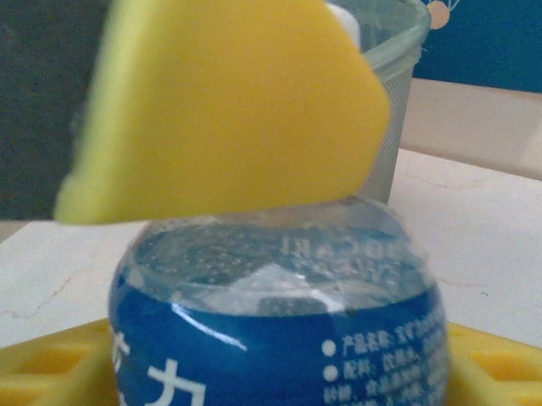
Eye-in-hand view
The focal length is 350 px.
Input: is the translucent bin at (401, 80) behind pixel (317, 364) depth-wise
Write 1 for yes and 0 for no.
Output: 1
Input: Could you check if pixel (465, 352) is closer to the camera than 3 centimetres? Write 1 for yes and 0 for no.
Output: 0
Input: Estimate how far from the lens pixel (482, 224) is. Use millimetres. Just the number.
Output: 463
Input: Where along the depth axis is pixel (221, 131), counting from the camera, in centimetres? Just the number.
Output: 3.5
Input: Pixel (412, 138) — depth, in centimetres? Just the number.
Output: 58.8
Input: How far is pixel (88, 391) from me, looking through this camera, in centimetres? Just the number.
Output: 6.0
